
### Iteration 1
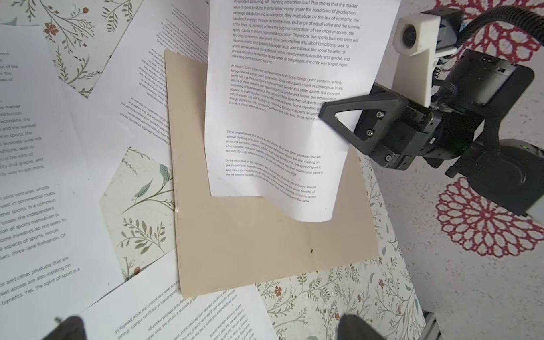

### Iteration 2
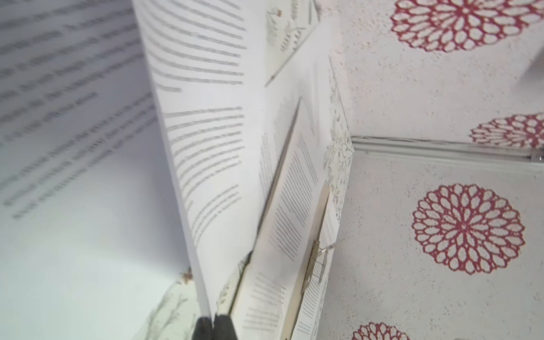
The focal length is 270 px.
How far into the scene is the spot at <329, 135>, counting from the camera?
about 21.5 in
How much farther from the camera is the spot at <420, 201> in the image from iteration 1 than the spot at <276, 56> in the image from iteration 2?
18.2 in
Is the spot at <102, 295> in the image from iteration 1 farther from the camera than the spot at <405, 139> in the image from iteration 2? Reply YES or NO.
NO
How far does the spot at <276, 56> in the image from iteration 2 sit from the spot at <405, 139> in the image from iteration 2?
about 26.3 in
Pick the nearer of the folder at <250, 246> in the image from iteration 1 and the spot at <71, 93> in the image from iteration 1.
the spot at <71, 93> in the image from iteration 1
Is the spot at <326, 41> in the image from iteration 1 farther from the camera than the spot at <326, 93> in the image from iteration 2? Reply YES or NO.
NO
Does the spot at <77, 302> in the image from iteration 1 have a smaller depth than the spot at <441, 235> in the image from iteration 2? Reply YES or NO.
YES
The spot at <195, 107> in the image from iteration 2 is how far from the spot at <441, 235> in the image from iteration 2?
about 31.8 in
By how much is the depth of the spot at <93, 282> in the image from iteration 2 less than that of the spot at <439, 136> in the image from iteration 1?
9.7 in
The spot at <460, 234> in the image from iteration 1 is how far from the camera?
about 27.9 in
